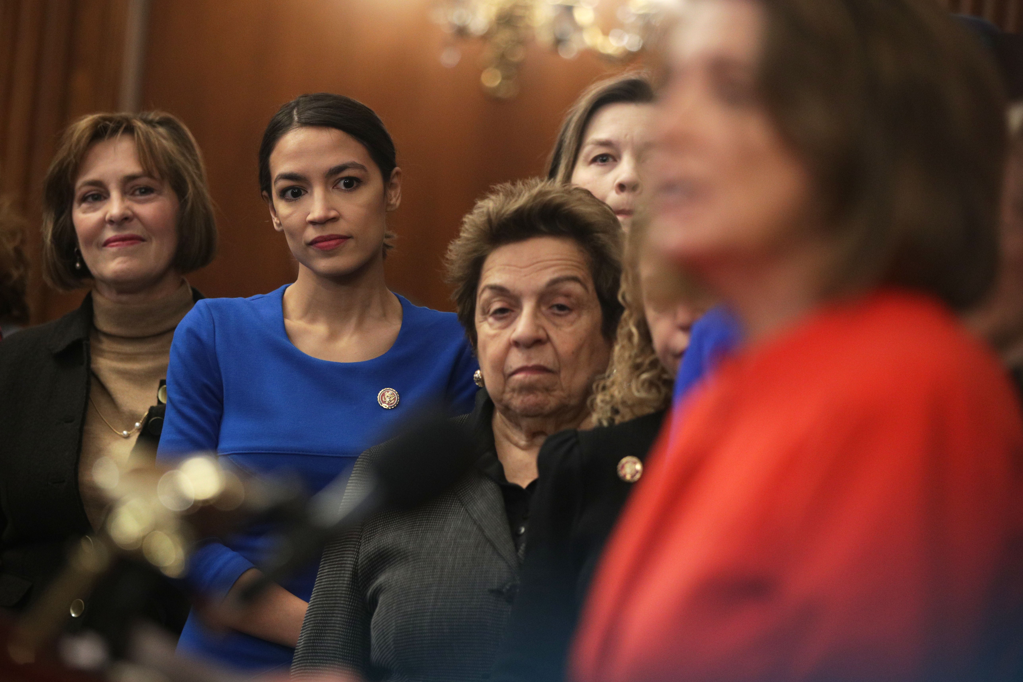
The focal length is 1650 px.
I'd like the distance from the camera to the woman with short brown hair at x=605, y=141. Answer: Roughly 2.10 meters
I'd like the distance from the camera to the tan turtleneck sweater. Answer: Roughly 2.22 meters
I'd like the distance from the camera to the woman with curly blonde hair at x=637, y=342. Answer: Roughly 1.67 meters
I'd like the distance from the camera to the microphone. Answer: Roughly 1.21 meters
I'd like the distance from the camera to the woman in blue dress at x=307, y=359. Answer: Roughly 2.02 meters
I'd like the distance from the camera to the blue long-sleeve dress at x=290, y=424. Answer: Roughly 1.96 meters
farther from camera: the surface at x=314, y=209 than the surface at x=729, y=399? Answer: Yes
